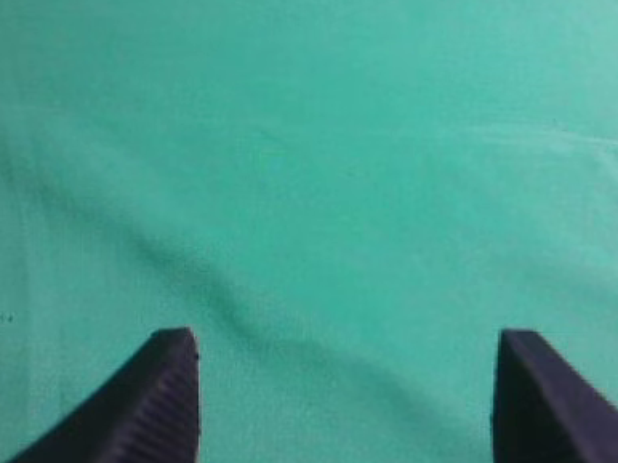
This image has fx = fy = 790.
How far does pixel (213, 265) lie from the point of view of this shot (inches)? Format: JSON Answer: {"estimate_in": 11.2}
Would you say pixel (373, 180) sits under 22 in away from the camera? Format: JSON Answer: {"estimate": true}
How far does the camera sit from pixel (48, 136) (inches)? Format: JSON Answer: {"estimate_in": 12.9}
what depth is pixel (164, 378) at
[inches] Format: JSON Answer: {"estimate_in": 4.1}
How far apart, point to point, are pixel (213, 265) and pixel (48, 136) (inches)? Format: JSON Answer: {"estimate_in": 3.9}
